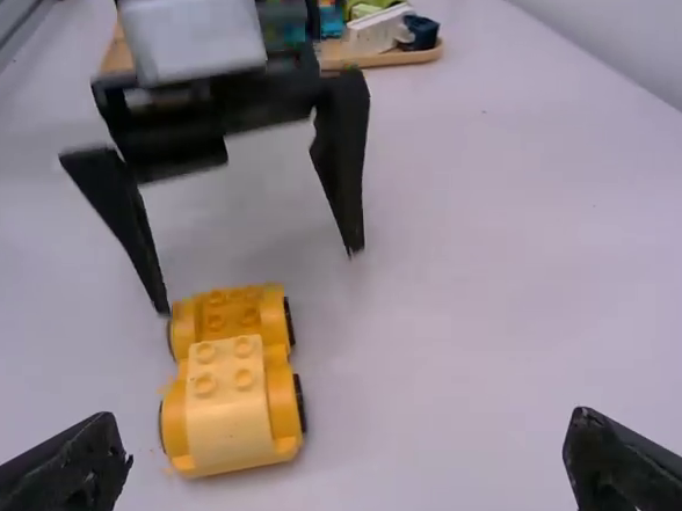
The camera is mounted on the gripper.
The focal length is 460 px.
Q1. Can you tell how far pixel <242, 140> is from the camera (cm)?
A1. I'd estimate 40 cm.

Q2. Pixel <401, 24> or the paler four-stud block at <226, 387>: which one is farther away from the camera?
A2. Pixel <401, 24>.

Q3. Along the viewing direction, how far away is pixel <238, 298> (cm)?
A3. About 23 cm from the camera.

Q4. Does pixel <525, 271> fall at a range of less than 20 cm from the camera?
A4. nope

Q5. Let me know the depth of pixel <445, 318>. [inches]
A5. Somewhere near 10 in.

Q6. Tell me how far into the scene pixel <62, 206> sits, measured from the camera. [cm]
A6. The camera is 34 cm from pixel <62, 206>.

